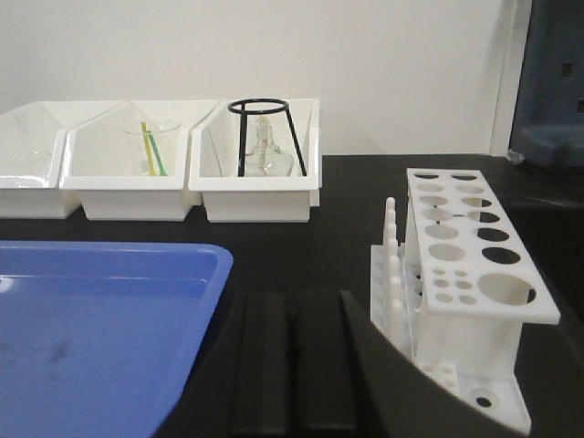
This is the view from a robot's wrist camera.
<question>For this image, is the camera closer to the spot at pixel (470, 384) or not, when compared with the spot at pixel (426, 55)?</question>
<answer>yes</answer>
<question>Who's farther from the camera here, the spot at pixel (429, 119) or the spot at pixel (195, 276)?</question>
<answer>the spot at pixel (429, 119)</answer>
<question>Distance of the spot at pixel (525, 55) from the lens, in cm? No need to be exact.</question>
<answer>about 71 cm</answer>
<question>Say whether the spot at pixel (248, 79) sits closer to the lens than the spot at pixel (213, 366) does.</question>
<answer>no</answer>
